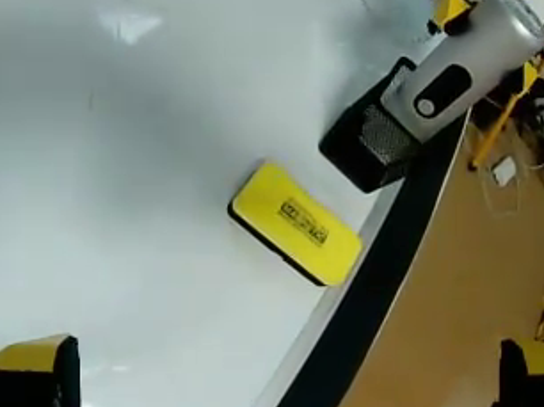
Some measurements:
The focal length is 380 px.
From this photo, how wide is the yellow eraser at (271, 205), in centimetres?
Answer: 5.3 cm
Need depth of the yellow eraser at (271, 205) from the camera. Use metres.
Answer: 0.290 m
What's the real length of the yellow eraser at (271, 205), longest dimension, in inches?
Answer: 4.3 in
